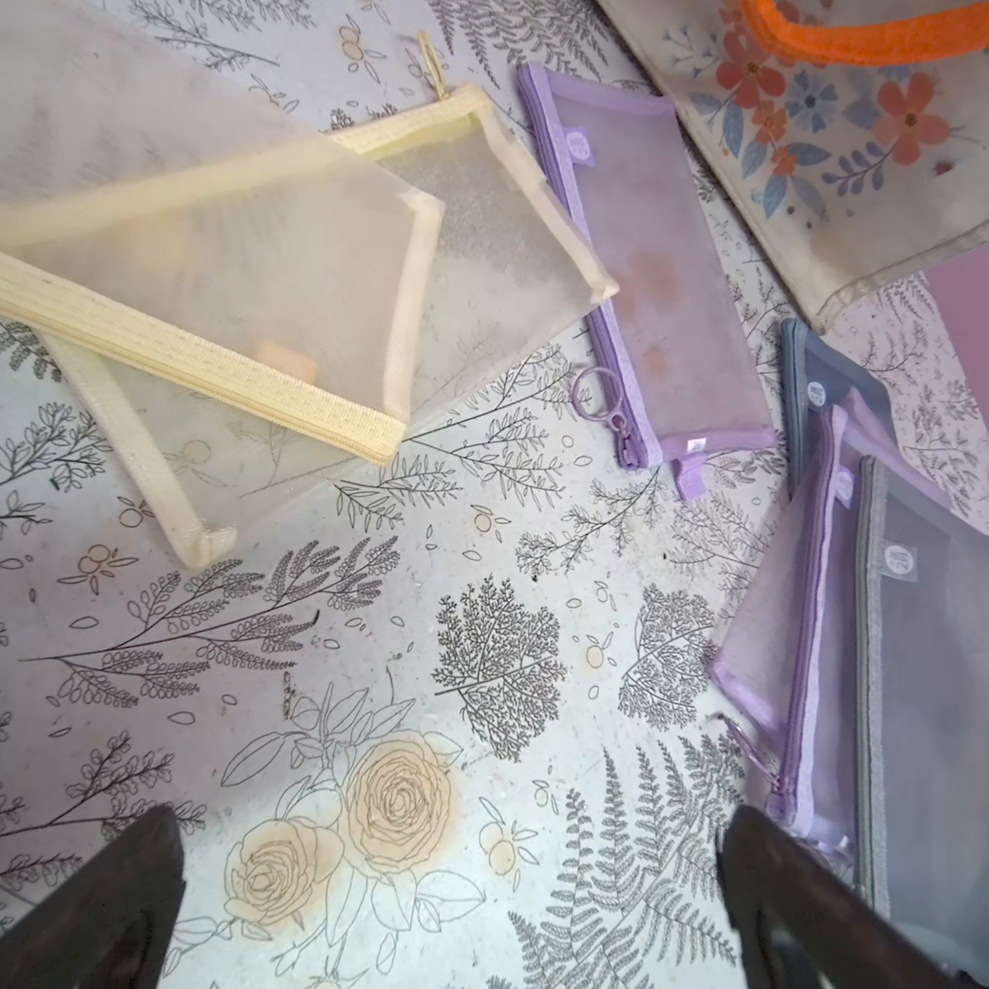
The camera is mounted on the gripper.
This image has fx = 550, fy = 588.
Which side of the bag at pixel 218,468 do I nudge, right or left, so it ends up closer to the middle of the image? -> left
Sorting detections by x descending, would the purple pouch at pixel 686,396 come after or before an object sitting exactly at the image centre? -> before
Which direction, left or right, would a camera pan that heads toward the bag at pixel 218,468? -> left
